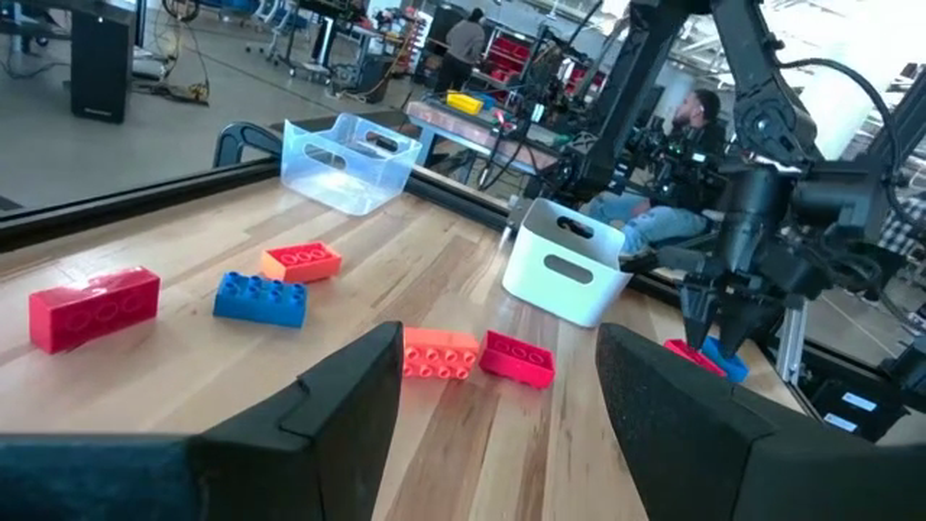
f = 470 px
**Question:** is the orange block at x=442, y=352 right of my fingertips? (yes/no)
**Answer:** no

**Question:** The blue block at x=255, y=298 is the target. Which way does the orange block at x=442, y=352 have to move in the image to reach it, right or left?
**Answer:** left

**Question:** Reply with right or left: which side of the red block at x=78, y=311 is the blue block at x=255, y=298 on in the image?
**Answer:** right

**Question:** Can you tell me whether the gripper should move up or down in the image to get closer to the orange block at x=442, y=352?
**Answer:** down

